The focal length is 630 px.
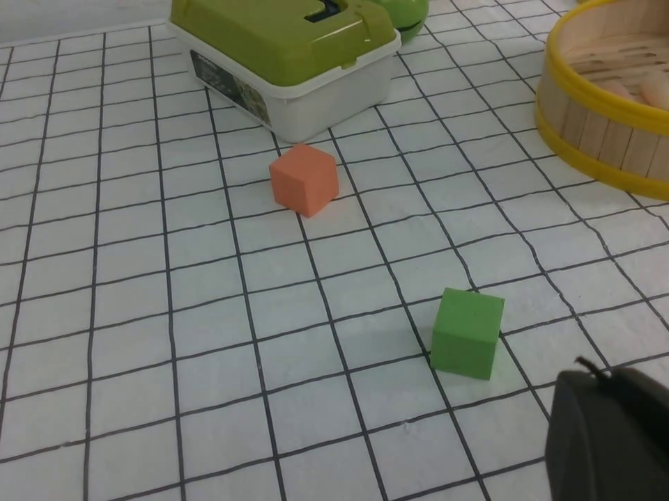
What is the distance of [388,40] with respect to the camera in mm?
524

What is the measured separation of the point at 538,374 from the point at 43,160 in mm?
438

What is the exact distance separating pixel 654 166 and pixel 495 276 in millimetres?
146

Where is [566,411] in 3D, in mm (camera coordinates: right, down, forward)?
(40, 28, 107)

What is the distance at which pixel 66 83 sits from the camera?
0.648m

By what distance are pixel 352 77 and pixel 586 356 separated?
0.963ft

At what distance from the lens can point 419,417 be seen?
1.107 ft

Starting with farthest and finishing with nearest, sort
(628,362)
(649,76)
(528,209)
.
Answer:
(649,76), (528,209), (628,362)

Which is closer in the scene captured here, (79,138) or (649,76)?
(649,76)

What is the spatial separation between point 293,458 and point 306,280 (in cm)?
12.8

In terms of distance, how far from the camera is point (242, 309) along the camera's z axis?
1.329ft

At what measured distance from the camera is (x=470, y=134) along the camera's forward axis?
0.531 metres

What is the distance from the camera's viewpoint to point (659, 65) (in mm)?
537

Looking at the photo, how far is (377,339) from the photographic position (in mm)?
378

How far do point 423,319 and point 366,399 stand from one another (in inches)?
2.63

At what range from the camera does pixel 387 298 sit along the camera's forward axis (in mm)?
402

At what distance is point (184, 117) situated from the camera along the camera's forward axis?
584 mm

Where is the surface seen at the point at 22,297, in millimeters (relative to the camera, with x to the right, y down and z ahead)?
(-208, 32, 429)

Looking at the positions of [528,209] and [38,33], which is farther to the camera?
[38,33]

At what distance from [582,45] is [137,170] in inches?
15.83

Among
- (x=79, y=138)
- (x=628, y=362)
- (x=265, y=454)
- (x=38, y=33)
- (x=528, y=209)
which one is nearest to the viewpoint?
(x=265, y=454)

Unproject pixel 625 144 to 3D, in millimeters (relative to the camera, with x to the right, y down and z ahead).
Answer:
(207, -76, 444)
